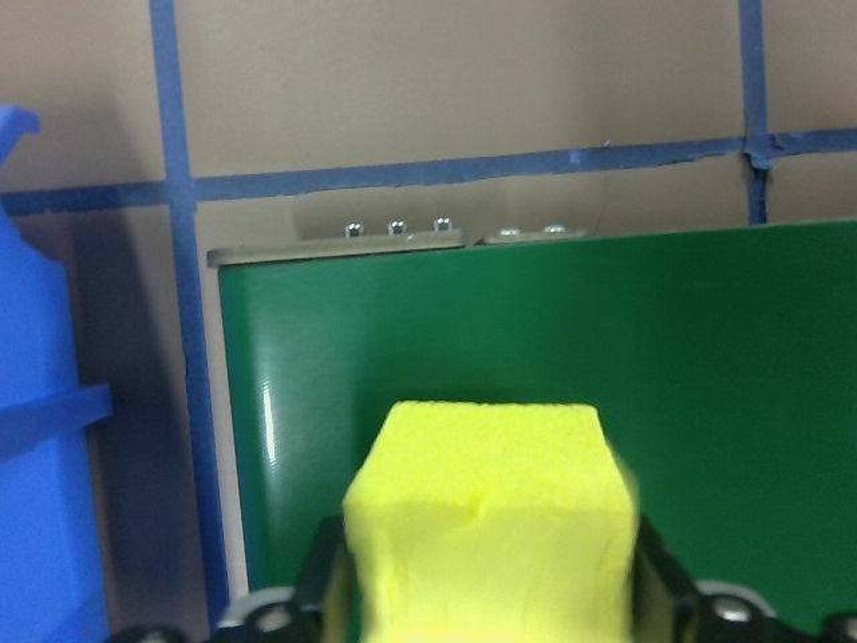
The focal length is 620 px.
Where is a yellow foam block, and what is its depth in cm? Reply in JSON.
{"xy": [492, 512], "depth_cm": 13.5}
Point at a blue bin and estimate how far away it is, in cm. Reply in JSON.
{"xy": [51, 579], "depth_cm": 22.0}
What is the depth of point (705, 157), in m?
0.261
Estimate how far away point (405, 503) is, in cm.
13.6
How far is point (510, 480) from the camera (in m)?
0.142
